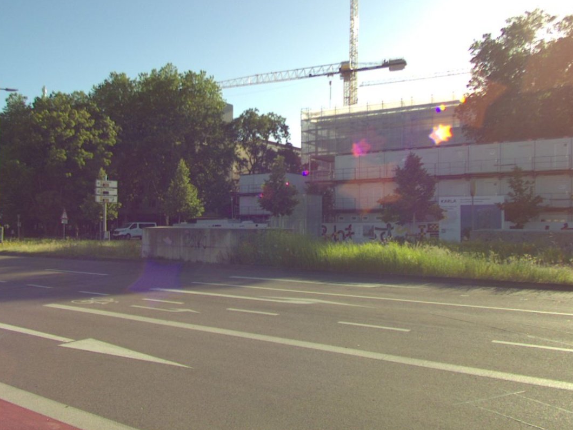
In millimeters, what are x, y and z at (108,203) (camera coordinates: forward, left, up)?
(39594, 13507, 853)

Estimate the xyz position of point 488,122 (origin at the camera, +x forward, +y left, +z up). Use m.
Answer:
(62.35, -21.37, 9.71)

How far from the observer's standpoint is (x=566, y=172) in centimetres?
4575

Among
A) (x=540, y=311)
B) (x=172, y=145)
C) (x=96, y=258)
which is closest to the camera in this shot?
(x=540, y=311)

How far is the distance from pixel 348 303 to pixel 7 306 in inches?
238

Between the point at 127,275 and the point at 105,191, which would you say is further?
the point at 105,191

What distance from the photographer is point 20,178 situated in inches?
2490

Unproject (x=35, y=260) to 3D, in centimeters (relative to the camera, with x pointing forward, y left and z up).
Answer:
(2003, 983, -175)

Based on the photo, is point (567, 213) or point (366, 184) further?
point (366, 184)

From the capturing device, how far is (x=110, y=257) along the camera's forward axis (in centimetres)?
1991

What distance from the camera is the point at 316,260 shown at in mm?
14625

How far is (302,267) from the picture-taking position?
14821 millimetres

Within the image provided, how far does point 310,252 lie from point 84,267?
24.3 ft

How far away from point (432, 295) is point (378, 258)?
3116 millimetres

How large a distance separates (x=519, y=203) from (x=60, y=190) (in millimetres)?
46664

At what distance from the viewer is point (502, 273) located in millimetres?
12413

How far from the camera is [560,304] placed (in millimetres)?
9672

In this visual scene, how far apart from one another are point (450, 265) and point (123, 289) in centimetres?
749

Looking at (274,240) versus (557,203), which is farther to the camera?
(557,203)

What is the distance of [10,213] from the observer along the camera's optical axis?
202 ft

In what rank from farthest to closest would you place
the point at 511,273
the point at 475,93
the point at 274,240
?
the point at 475,93
the point at 274,240
the point at 511,273

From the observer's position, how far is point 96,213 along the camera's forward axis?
43.9 m

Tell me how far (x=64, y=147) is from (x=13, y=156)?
5.84m
